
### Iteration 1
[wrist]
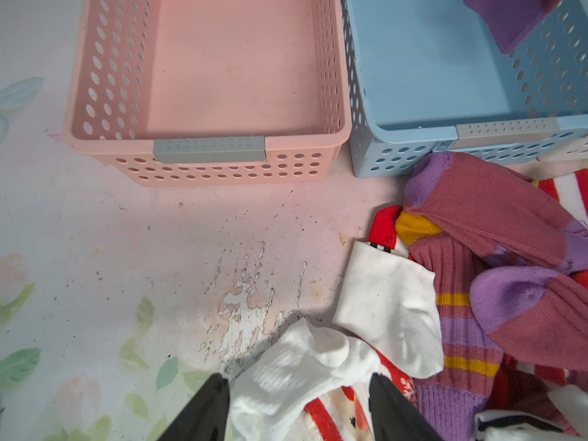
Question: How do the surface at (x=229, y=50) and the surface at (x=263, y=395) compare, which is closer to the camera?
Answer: the surface at (x=263, y=395)

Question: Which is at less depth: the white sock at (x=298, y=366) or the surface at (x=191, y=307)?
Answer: the white sock at (x=298, y=366)

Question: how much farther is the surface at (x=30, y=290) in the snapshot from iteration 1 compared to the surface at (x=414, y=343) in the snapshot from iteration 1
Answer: approx. 5.2cm

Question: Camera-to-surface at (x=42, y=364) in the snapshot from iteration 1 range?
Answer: approx. 21.6cm


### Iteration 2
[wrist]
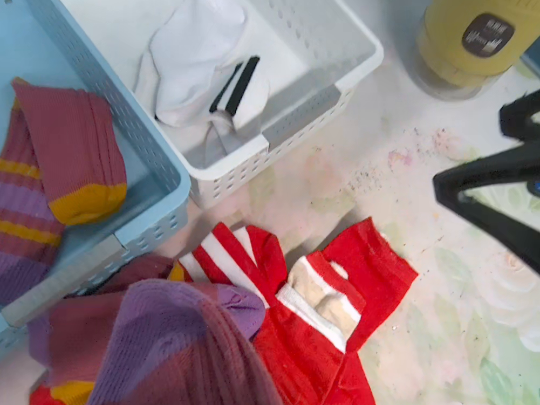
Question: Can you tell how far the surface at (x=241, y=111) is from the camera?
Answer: approx. 34.5cm

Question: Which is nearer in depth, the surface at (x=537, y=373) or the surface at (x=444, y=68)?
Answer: the surface at (x=537, y=373)


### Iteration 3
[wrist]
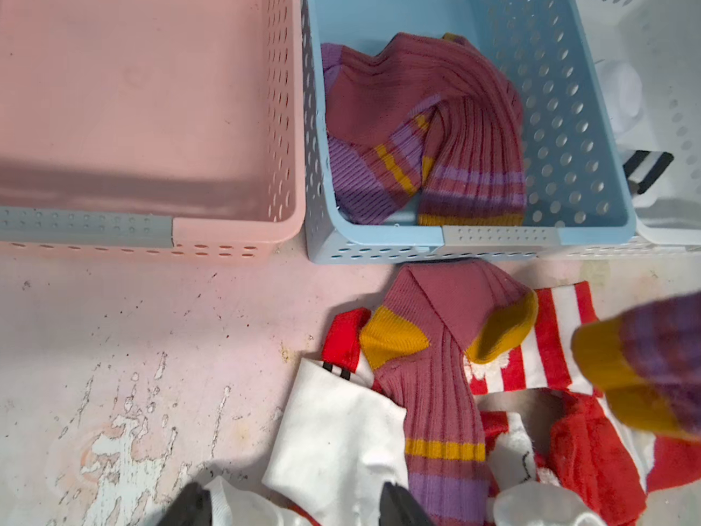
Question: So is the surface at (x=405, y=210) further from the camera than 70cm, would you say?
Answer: no

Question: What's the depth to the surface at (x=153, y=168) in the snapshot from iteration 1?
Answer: approx. 22.9cm

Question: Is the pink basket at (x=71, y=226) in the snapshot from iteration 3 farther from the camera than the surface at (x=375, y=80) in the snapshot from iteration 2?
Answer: no

